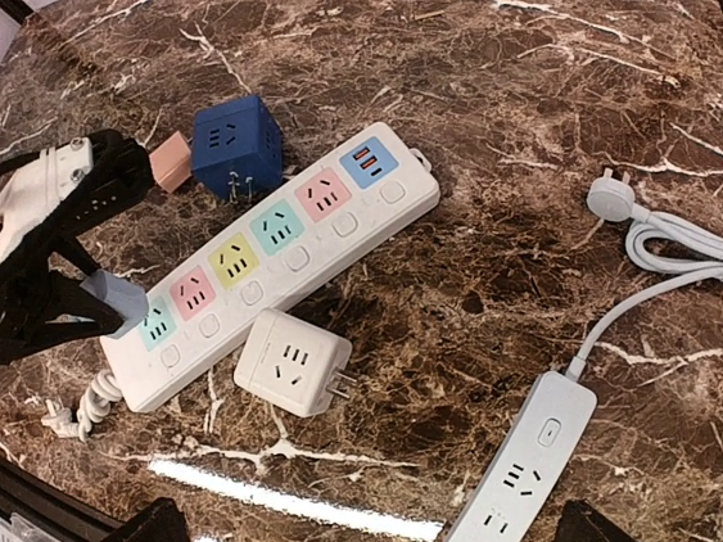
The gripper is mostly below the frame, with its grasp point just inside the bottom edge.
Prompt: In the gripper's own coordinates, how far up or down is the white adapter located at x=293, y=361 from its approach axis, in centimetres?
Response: down: 6 centimetres

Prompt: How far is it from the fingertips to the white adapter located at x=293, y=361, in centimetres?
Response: ~19 centimetres

